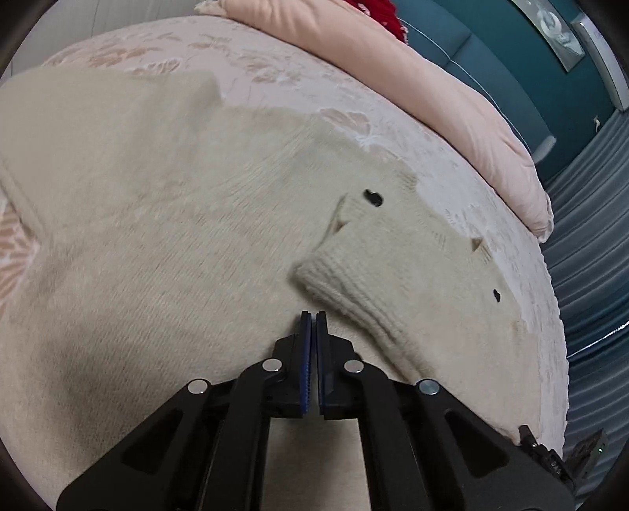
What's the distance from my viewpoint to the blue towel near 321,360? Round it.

I can't tell, because I don't see any blue towel.

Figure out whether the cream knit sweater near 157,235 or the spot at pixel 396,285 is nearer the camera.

The cream knit sweater near 157,235 is nearer.

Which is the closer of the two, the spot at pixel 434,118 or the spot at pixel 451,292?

The spot at pixel 451,292 is closest.

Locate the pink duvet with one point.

412,78

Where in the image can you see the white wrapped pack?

I'd need a view that shows the white wrapped pack, and this one doesn't.

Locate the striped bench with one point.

I can't see the striped bench here.

